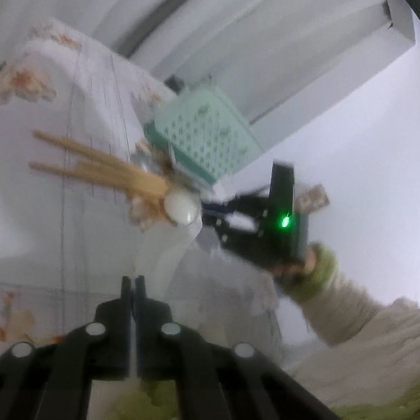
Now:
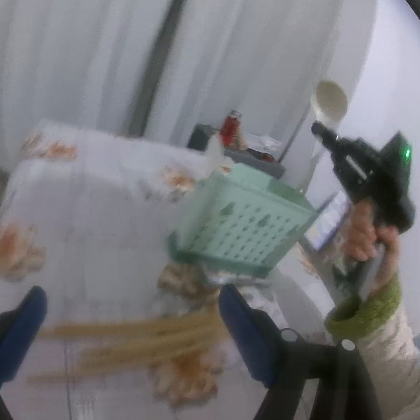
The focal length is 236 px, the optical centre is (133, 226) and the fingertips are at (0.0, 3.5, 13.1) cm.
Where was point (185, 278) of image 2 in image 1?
[155, 155]
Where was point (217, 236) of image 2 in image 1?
[188, 130]
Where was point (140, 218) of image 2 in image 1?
[126, 103]
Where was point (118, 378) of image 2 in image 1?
[103, 193]
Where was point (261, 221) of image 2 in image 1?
[221, 130]
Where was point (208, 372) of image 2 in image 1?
[168, 220]
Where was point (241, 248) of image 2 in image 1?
[201, 150]
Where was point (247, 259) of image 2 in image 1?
[202, 162]
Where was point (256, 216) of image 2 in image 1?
[221, 125]
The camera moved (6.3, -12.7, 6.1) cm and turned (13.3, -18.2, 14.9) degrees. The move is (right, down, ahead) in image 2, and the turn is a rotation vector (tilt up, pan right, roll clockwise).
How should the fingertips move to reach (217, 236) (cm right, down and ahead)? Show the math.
Same point in image 1: (188, 130)
Lens distortion: too large to triangulate
Depth by eye ≈ 29.7 cm
Right of the camera ≈ 11.0 cm
Down from the camera ≈ 1.4 cm
Offset = (right, down, depth) − fingertips = (11.0, 1.4, 29.7) − (0.0, 3.5, 13.1) = (11.0, -2.1, 16.6) cm
Would closing now pinch that exact spot? no
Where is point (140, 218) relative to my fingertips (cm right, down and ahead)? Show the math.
Same point in image 1: (126, 103)
Lens distortion: too large to triangulate
Depth by eye ≈ 38.3 cm
Right of the camera = (x − centre x) × depth ÷ focal length = (140 − 133) × 38.3 ÷ 236 = 1.1 cm
Down from the camera = (y − centre y) × depth ÷ focal length = (218 − 226) × 38.3 ÷ 236 = -1.3 cm
Offset = (right, down, depth) − fingertips = (1.1, -1.3, 38.3) − (0.0, 3.5, 13.1) = (1.1, -4.8, 25.2) cm
Would closing now pinch that exact spot? no
